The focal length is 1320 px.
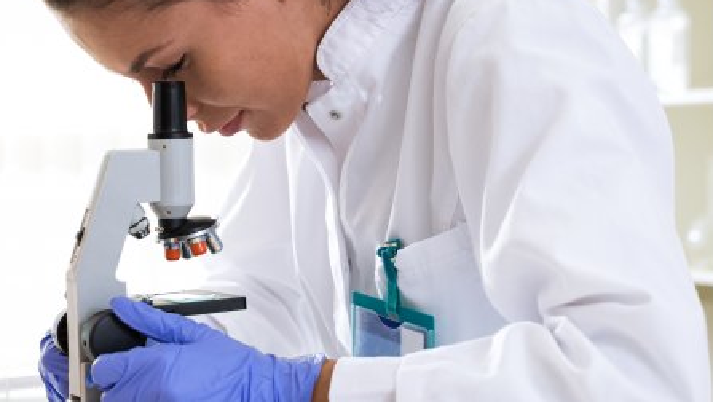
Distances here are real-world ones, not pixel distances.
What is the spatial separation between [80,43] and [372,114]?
1.02 feet

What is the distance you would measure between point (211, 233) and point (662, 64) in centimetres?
183

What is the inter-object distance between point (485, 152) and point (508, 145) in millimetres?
59

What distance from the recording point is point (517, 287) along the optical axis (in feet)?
3.77

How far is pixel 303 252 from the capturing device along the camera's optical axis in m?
1.67

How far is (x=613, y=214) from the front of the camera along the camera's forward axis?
3.69 feet

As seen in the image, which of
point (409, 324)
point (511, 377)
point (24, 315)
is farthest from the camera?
point (24, 315)

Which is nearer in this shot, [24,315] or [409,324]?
[409,324]

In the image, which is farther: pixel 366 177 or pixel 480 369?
pixel 366 177

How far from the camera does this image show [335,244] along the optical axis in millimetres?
1557

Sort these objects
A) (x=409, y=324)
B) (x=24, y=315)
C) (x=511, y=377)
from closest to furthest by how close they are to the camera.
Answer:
(x=511, y=377), (x=409, y=324), (x=24, y=315)

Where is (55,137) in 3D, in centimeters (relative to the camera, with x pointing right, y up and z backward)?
(-71, 15, -322)

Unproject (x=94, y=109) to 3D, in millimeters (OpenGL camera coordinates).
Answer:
(-629, 221, -3263)

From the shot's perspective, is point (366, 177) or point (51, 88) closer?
point (366, 177)

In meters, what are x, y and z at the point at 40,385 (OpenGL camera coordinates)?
(-0.34, -0.20, -1.45)

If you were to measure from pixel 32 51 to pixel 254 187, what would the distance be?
1.63 metres

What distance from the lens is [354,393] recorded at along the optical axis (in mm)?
1087

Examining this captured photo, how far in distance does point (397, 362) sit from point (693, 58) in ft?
7.29

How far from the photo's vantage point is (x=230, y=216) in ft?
5.71

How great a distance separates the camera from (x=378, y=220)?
147 centimetres

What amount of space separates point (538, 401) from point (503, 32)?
355 millimetres

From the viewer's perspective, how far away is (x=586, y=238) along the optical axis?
3.63 feet

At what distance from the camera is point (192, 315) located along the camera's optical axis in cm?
125
